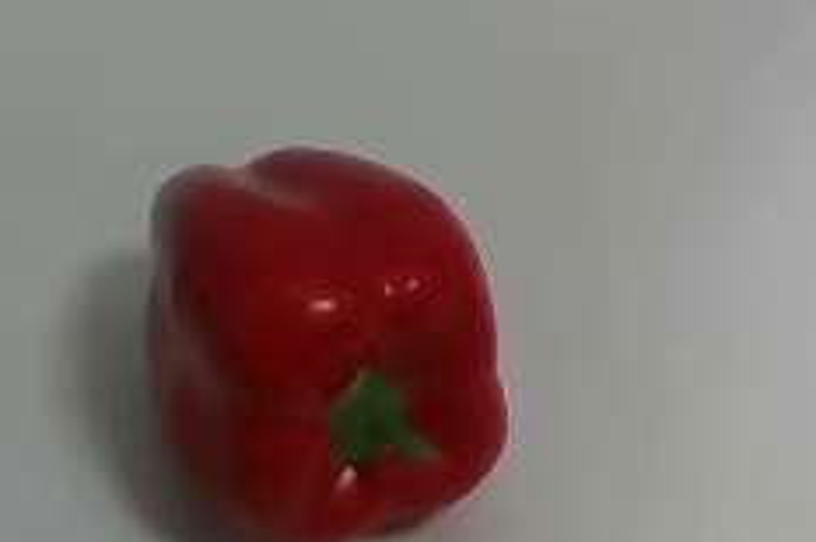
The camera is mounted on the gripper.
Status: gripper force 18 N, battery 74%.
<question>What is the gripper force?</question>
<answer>The gripper force is 18 N.</answer>
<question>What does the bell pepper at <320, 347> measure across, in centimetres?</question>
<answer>7.4 centimeters.</answer>
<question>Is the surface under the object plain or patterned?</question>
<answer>The surface is plain, with no visible pattern.</answer>
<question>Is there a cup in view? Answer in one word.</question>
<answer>No</answer>
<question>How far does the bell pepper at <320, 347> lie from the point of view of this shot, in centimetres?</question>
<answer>41.8 centimeters.</answer>
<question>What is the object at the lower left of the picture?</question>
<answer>It is a red bell pepper with a green stem.</answer>
